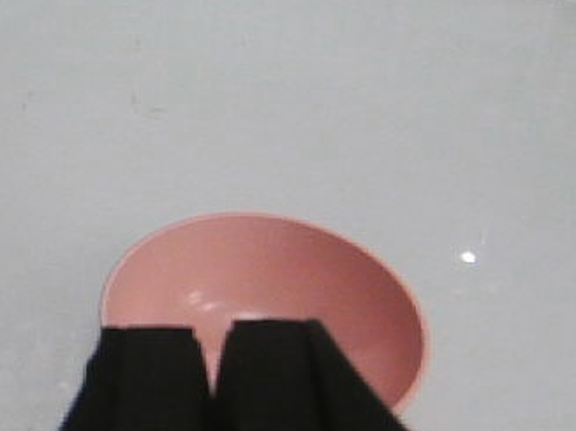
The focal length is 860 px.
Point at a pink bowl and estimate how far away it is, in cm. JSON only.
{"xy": [206, 271], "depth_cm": 40.8}
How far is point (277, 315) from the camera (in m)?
0.414
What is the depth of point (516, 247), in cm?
49.8
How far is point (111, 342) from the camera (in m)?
0.109
